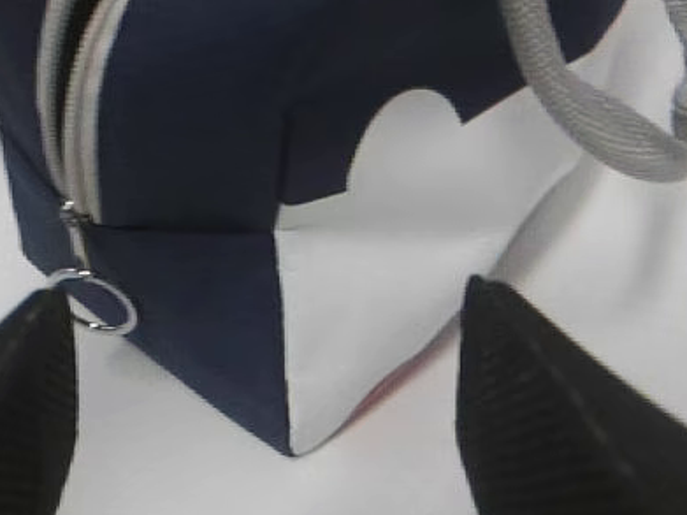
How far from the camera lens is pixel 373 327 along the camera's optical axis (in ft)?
0.908

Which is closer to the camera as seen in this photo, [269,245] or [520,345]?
[520,345]

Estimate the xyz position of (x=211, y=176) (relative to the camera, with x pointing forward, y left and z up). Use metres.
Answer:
(0.208, 0.032, 0.020)

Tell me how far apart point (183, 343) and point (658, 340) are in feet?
0.565

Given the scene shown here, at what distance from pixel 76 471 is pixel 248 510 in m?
0.058

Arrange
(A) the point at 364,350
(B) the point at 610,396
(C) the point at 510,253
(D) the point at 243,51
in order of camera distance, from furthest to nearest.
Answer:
(C) the point at 510,253, (A) the point at 364,350, (D) the point at 243,51, (B) the point at 610,396

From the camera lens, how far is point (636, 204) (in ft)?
1.216

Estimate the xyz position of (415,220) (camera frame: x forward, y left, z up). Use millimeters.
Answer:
(262, -22, 11)

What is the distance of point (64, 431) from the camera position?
4.46 inches

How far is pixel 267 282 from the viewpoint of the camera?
23.8 centimetres

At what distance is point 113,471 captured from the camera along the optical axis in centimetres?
28.5

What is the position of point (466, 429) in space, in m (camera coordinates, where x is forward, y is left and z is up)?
(0.122, -0.016, -0.023)

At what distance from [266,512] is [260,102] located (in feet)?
0.474

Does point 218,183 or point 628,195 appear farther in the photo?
point 628,195

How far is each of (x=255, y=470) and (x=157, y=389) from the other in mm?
46

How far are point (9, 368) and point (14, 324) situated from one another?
1.2 centimetres

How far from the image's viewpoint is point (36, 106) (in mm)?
213

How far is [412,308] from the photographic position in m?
0.285

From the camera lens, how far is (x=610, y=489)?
0.259 feet

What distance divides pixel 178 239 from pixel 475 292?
0.129m

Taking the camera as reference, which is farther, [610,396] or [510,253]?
[510,253]

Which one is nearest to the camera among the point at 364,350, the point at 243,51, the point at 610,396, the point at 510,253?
the point at 610,396

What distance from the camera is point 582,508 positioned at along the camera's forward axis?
0.086 m
